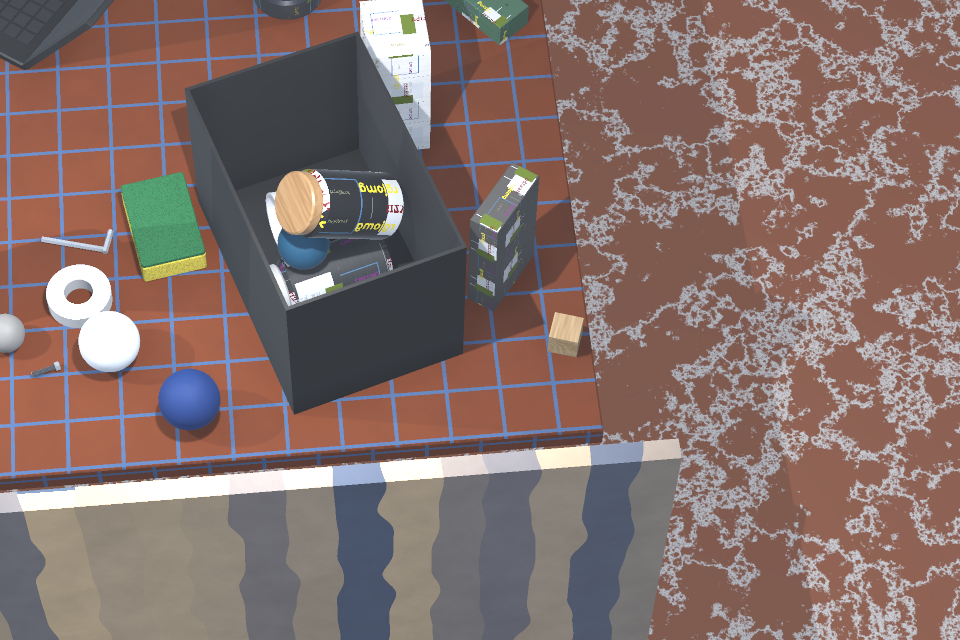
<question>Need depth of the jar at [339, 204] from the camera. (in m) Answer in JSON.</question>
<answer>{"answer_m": 2.82}</answer>
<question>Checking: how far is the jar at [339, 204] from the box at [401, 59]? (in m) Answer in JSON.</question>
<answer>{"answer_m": 0.20}</answer>
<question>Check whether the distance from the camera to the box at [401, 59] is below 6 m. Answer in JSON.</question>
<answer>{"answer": true}</answer>
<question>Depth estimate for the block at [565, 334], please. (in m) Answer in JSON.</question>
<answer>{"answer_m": 2.92}</answer>
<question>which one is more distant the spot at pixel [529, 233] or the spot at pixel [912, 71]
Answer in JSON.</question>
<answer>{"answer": "spot at pixel [912, 71]"}</answer>
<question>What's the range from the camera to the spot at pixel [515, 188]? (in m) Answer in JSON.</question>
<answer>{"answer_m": 2.86}</answer>
